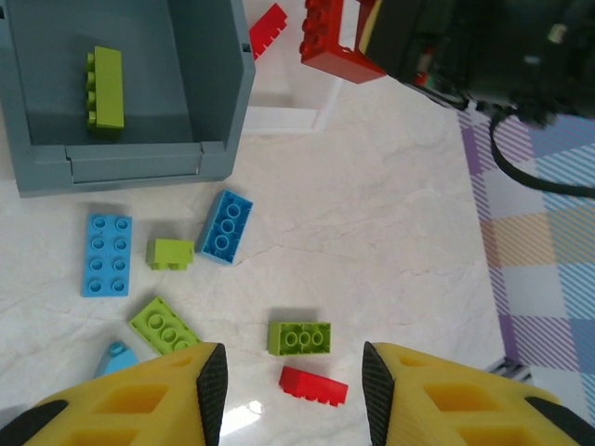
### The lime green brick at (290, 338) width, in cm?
3.1 centimetres

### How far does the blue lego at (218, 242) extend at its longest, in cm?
6.4 centimetres

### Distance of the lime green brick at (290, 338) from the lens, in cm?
36.2 centimetres

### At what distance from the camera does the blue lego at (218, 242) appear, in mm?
336 millimetres

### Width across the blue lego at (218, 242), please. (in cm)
3.5 centimetres

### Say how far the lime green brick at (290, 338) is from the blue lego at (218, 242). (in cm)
12.1 centimetres

